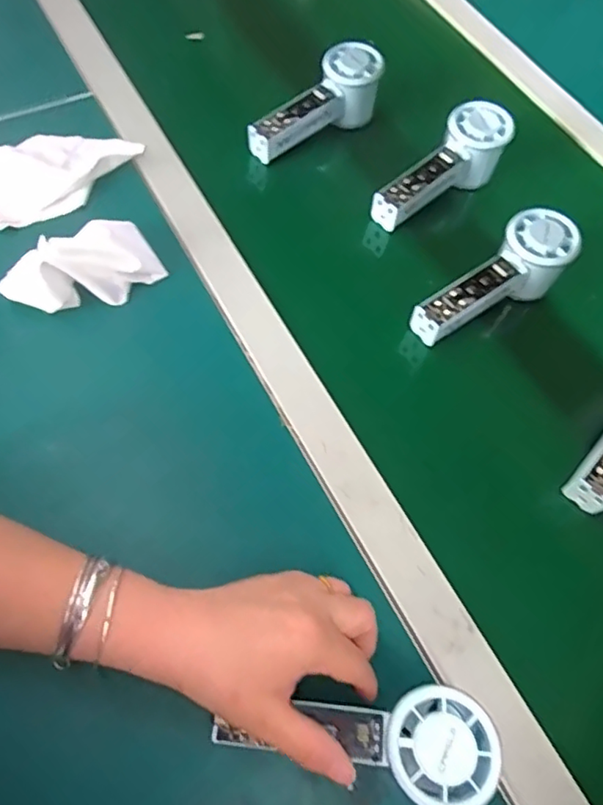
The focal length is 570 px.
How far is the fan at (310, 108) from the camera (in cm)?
58.6
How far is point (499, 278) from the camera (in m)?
0.469
